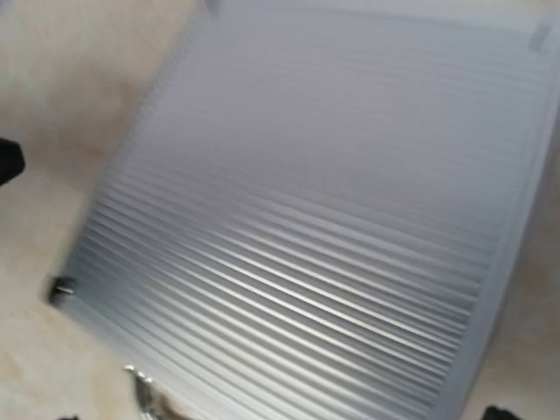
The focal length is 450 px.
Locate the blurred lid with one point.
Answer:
[315,220]

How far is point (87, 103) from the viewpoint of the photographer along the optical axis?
1.255 feet

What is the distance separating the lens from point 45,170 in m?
0.373

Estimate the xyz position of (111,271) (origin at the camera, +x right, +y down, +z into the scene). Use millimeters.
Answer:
(-83, 31, 216)

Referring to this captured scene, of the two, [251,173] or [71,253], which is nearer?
[251,173]

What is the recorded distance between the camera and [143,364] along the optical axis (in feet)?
0.624

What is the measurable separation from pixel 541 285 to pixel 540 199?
44 mm

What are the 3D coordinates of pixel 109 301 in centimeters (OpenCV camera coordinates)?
(-8.2, 4.5, 21.0)

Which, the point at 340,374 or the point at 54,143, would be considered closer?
the point at 340,374

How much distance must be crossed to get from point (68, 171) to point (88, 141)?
31mm

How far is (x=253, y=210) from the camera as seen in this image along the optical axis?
0.650 ft

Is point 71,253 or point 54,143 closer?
point 71,253

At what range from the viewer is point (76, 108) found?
387mm

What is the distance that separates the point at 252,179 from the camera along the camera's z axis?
0.204m

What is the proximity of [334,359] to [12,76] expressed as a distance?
50.6 centimetres

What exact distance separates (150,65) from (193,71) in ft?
0.462

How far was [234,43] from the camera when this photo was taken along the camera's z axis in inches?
9.52

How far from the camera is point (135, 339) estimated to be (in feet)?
0.646
